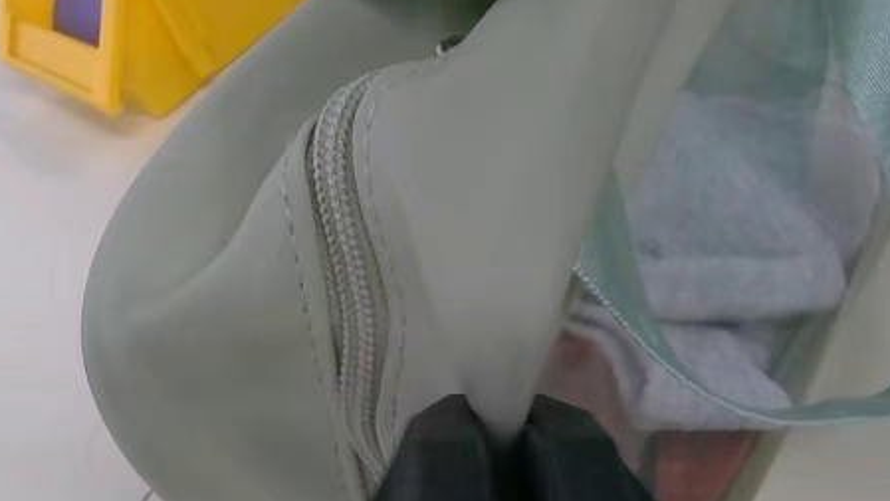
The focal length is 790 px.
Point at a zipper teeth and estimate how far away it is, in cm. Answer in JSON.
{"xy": [353, 282], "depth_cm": 10.7}
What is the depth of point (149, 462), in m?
0.14
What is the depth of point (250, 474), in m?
0.14
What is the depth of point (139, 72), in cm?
39.1
